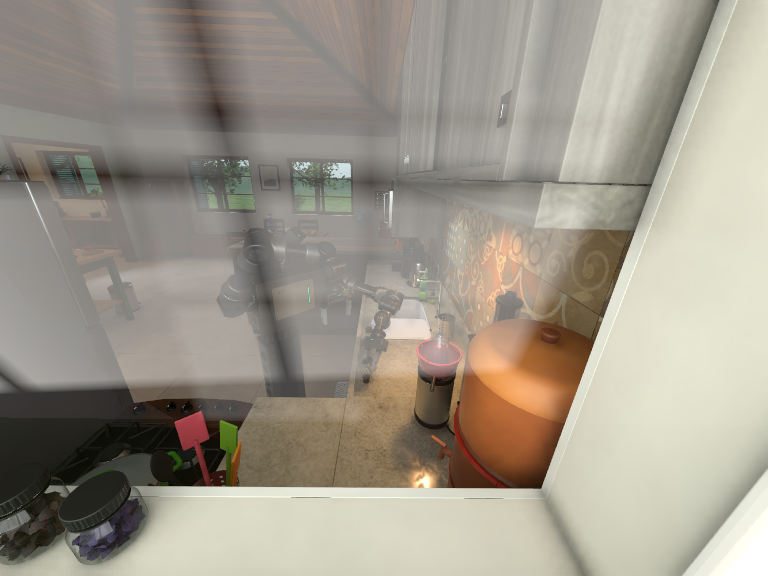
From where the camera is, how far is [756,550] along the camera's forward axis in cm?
15.8

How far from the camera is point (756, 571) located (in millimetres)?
157

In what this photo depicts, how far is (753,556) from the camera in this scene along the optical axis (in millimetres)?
159
